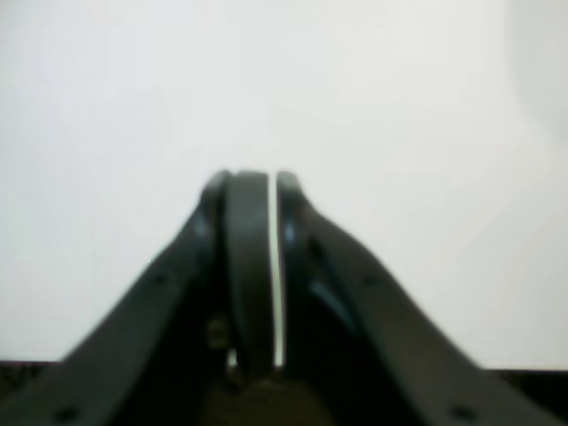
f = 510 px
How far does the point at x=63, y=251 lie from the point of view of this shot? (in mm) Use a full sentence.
The estimated depth of the point at x=63, y=251 from the camera is 195 millimetres.
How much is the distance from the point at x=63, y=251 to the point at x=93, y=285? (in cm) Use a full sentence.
The distance from the point at x=63, y=251 to the point at x=93, y=285 is 1.8 centimetres.
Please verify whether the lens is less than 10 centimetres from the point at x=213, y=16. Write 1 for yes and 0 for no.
0
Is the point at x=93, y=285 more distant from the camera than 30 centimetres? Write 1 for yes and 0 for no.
0
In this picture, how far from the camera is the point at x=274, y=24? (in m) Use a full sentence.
Relative to the camera, the point at x=274, y=24 sits at a depth of 0.209 metres.
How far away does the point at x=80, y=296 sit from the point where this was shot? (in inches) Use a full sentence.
Measured from the camera, the point at x=80, y=296 is 7.7 inches away.
